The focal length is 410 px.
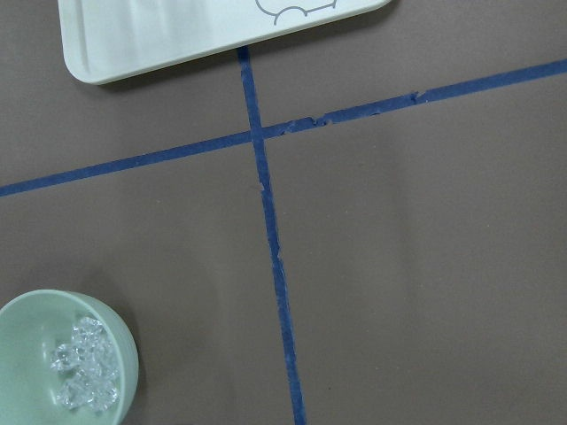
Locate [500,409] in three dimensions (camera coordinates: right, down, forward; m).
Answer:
(0.159, 0.146, 0.301)

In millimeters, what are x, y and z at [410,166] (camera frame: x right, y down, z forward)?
(99, -35, 321)

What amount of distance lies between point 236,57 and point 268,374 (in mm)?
271

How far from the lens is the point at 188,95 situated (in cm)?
36.4

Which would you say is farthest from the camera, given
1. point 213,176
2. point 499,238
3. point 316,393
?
point 213,176

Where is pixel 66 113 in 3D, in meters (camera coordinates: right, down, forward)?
(-0.208, -0.093, 0.392)

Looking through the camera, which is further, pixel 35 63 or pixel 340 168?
pixel 35 63

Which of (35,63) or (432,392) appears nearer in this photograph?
(432,392)

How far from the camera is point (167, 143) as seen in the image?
14.45 inches

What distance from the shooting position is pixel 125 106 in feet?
1.240

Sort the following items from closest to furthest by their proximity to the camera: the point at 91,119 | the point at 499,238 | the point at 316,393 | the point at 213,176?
1. the point at 499,238
2. the point at 316,393
3. the point at 213,176
4. the point at 91,119

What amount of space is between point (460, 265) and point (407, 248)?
1.57 inches

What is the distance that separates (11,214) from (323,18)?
0.346 m

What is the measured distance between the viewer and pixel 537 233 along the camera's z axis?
0.300m

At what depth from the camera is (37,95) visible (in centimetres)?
40.0

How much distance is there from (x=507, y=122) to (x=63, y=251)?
0.398 meters

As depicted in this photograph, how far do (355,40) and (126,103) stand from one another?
212 mm

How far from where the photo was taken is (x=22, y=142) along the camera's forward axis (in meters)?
0.402

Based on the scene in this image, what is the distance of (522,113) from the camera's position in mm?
305

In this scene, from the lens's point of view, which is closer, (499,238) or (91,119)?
(499,238)

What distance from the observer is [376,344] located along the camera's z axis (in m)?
0.322

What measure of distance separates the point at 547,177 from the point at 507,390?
0.524 ft

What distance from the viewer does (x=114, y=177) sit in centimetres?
37.8
